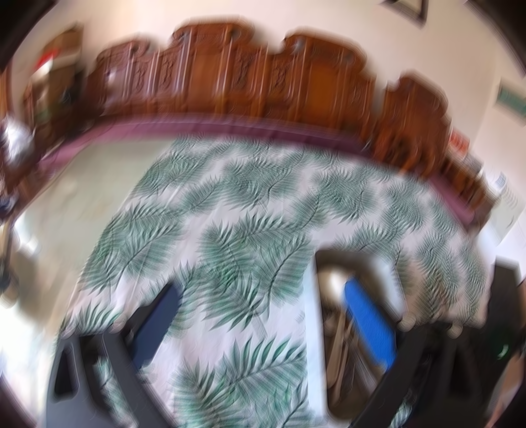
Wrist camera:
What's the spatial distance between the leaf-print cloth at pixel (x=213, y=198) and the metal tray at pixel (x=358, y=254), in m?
0.264
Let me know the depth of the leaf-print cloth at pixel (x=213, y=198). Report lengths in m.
0.366
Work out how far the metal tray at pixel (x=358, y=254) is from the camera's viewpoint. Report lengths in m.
0.252
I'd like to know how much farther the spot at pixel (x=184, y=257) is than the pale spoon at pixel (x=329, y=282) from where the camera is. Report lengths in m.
0.054
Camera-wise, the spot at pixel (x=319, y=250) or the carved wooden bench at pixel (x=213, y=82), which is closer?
spot at pixel (x=319, y=250)
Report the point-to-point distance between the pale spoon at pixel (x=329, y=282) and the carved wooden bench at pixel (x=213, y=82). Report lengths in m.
1.234
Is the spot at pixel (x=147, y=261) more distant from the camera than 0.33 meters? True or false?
false
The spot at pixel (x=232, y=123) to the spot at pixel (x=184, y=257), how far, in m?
0.951
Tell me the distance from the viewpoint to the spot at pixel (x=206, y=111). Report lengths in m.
1.060
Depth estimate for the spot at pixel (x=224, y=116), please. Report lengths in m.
1.081
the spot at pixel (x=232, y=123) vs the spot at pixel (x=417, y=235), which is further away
spot at pixel (x=232, y=123)
